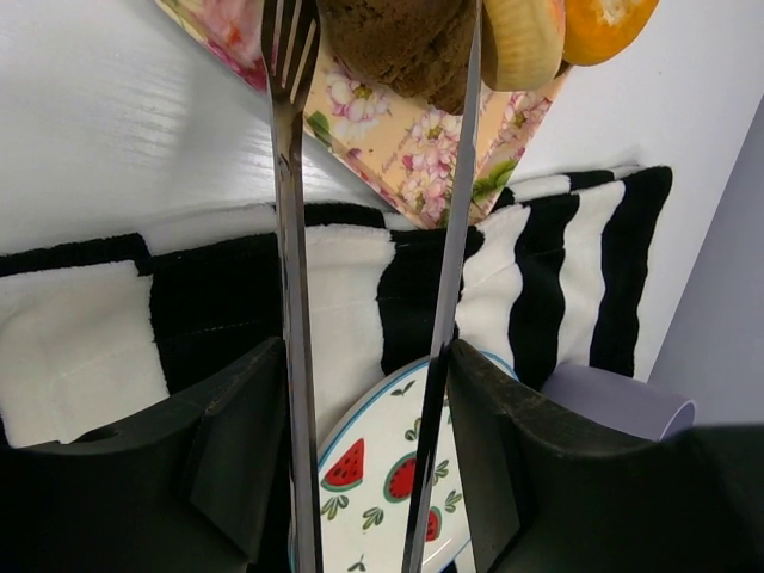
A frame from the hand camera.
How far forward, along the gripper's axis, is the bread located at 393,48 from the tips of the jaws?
roughly 106 mm
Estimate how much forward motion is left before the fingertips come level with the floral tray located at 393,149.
roughly 128 mm
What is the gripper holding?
a metal fork and knife
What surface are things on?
a white tabletop, partly covered by a black-and-white striped cloth
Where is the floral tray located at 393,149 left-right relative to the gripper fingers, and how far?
right by 10 mm
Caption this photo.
A gripper holding a fork and a knife reaches over a striped cloth toward food on a floral tray.
